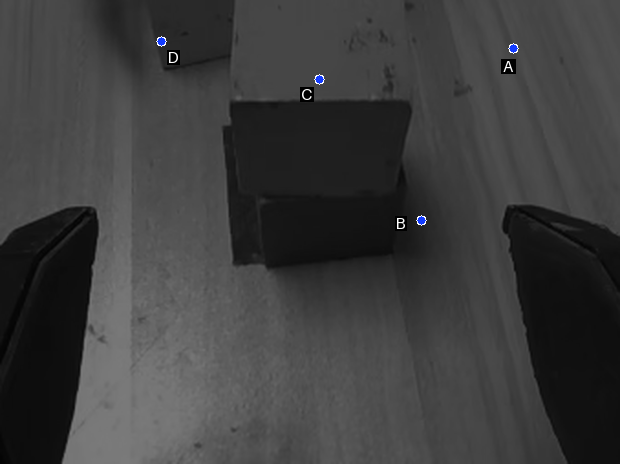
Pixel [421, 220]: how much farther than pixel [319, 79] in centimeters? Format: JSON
{"value_cm": 7.2}
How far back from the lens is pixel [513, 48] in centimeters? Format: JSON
{"value_cm": 26.3}
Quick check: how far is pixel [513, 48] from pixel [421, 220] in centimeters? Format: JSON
{"value_cm": 8.0}
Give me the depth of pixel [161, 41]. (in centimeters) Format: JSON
{"value_cm": 24.2}
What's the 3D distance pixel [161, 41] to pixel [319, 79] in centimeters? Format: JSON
{"value_cm": 10.7}
